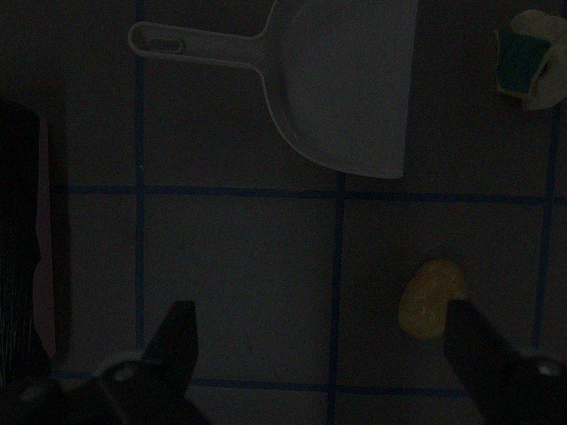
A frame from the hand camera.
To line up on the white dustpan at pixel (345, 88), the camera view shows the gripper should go up.
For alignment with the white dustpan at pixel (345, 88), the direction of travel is right.
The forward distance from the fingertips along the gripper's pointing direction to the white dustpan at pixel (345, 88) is 34.2 centimeters.
